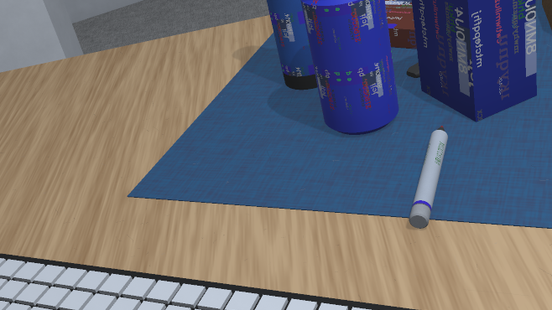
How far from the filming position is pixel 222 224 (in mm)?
515

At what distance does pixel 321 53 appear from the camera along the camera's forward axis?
0.55m

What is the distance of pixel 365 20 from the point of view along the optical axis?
525 mm

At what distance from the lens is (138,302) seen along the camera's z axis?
43.3 cm

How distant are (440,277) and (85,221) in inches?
11.47

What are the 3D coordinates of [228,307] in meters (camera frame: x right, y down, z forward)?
(-0.029, 0.092, 0.413)

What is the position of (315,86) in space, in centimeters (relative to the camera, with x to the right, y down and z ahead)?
(3.8, -6.7, 67.4)

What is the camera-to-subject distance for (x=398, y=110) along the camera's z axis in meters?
0.60

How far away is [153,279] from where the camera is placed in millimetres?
450

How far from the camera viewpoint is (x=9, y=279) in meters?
0.49

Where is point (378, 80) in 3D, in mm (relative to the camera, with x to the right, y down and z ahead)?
(83, -61, 554)

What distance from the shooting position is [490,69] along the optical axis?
543 mm

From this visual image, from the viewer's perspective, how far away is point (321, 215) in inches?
19.62

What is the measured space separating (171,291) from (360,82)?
22.8 centimetres
